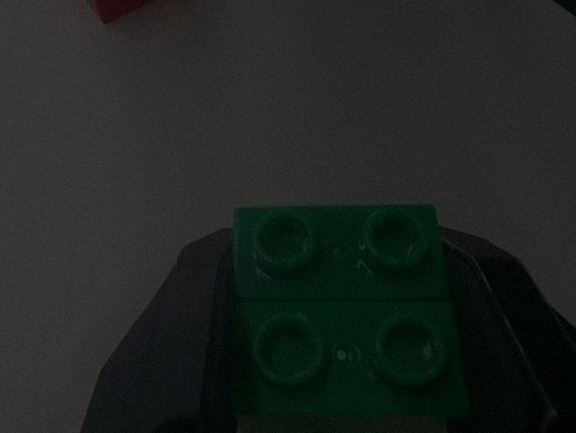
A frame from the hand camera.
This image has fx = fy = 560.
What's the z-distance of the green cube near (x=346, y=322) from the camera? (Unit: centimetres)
roughly 7.9 cm
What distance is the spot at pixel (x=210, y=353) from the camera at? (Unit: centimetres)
roughly 6.4 cm
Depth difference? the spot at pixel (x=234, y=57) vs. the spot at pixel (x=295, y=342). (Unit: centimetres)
roughly 5.9 cm
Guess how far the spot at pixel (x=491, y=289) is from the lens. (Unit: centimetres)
roughly 7.4 cm
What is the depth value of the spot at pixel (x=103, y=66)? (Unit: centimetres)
roughly 13.7 cm
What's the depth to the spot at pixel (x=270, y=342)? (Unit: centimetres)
roughly 7.8 cm
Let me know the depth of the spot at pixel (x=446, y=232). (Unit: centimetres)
roughly 9.2 cm
